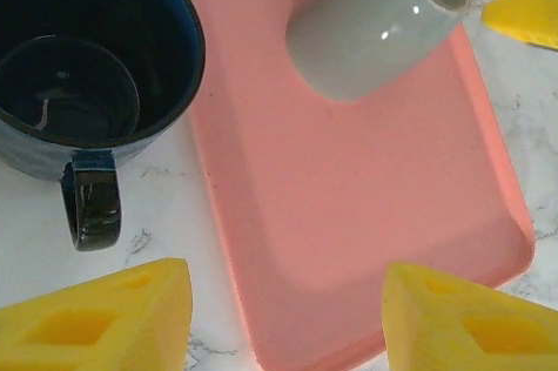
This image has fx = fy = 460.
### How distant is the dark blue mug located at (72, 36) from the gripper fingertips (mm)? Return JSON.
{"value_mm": 197}

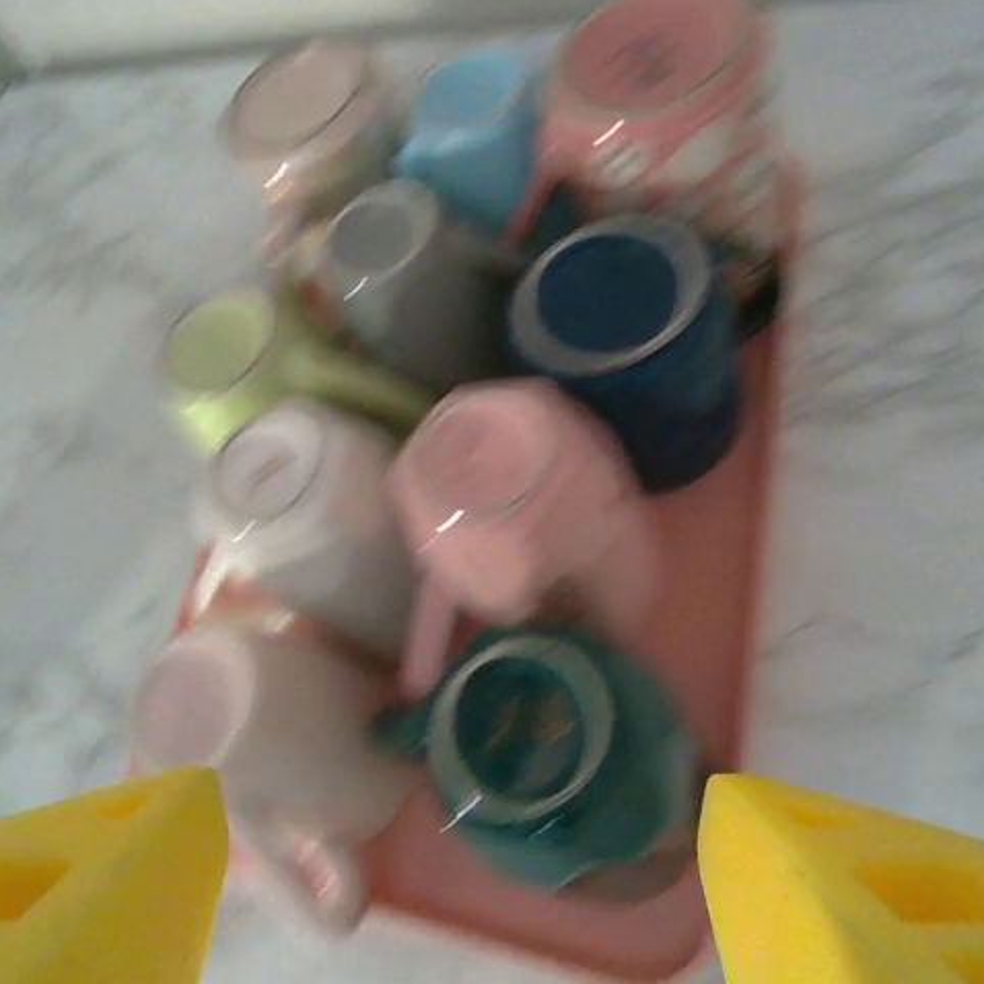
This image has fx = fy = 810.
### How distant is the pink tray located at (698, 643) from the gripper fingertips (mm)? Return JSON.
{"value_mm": 244}

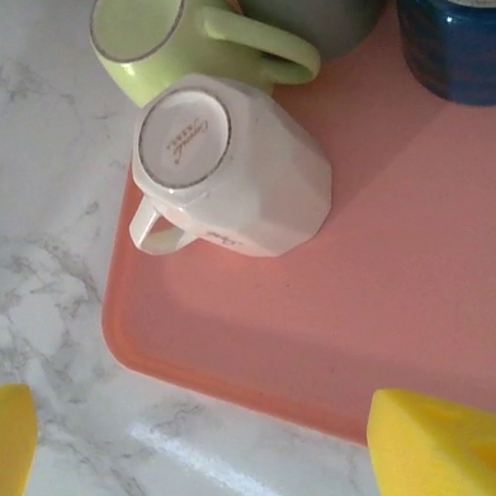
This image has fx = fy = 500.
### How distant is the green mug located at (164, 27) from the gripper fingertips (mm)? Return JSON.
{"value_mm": 196}

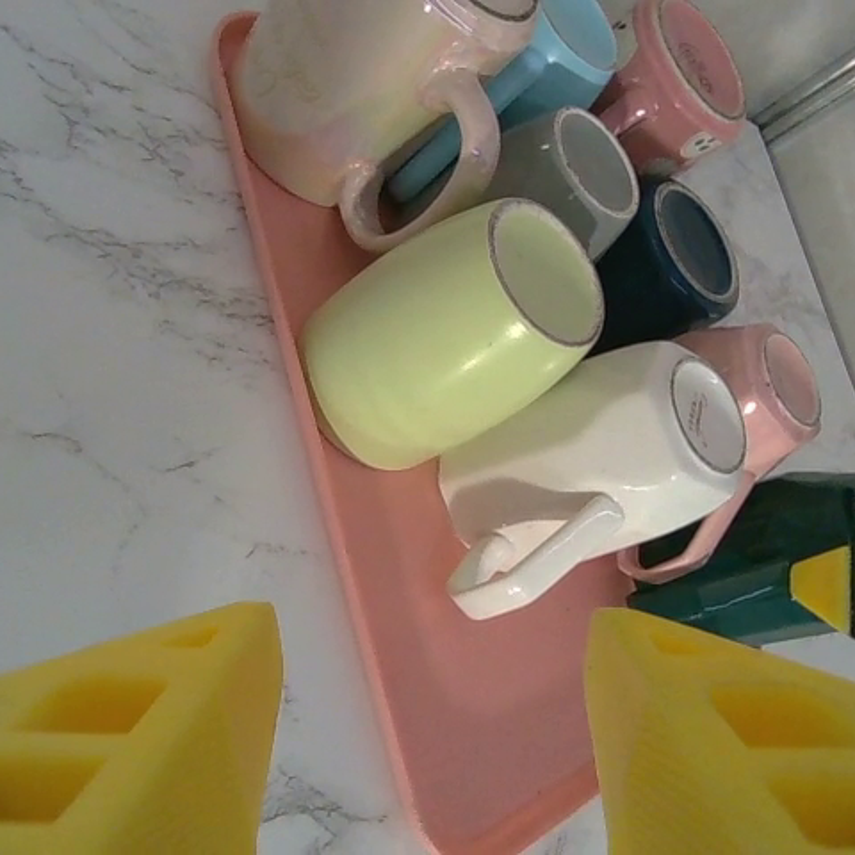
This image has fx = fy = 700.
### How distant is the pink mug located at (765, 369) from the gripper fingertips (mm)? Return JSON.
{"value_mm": 253}

